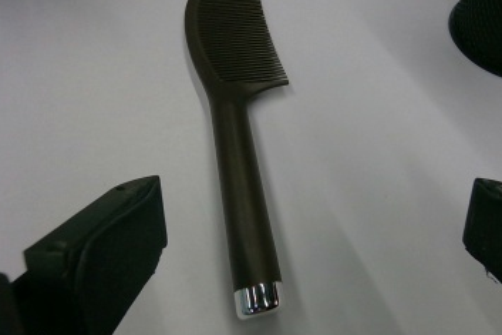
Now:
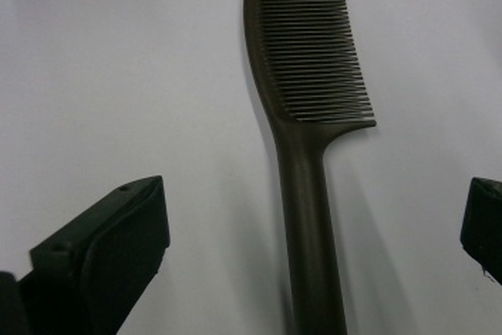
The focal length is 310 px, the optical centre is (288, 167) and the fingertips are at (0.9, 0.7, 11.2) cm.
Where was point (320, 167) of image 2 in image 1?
[244, 114]
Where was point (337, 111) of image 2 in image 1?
[257, 74]
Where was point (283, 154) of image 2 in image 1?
[215, 110]
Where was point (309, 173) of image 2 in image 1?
[234, 119]
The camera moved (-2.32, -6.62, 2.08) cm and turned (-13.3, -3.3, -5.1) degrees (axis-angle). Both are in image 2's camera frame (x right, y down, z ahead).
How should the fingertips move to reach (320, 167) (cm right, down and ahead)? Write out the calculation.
Same point in image 1: (244, 114)
Lens distortion: small
With the camera's turn undone = (244, 114) rotated by (13.3, 3.3, 5.1) degrees = (268, 33)
Parallax in y = 33 − 167 = -134 px
Pixels from centre = 33 − 167 = -134 px
Depth = (focal length × move down − pixels from centre × move ahead) ÷ parallax = (310 × (-6.62) − (-134) × 2.08) ÷ (-134) = (-2052.2 − (-278.72)) ÷ (-134) = -1773.48 ÷ (-134) = 13.2 cm
Right of the camera = (x − centre x) × depth ÷ focal length = (320 − 288) × 13.2 ÷ 310 = 1.4 cm
Down from the camera = (y − centre y) × depth ÷ focal length = (167 − 167) × 13.2 ÷ 310 = 0.0 cm
Offset = (right, down, depth) − fingertips = (1.4, 0.0, 13.2) − (0.9, 0.7, 11.2) = (0.5, -0.7, 2.0) cm
If I closed now, would that point be between the fingertips? no
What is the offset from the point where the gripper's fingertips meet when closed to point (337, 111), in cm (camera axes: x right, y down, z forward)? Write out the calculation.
Same point in image 1: (257, 74)
Lens distortion: small
With the camera's turn undone = (257, 74) rotated by (13.3, 3.3, 5.1) degrees = (285, -13)
Parallax in y = -13 − 111 = -124 px
Pixels from centre = -13 − 167 = -180 px
Depth = (focal length × move down − pixels from centre × move ahead) ÷ parallax = (310 × (-6.62) − (-180) × 2.08) ÷ (-124) = (-2052.2 − (-374.4)) ÷ (-124) = -1677.8 ÷ (-124) = 13.5 cm
Right of the camera = (x − centre x) × depth ÷ focal length = (337 − 288) × 13.5 ÷ 310 = 2.1 cm
Down from the camera = (y − centre y) × depth ÷ focal length = (111 − 167) × 13.5 ÷ 310 = -2.4 cm
Offset = (right, down, depth) − fingertips = (2.1, -2.4, 13.5) − (0.9, 0.7, 11.2) = (1.2, -3.1, 2.3) cm
If I closed now, would that point be between the fingertips? no
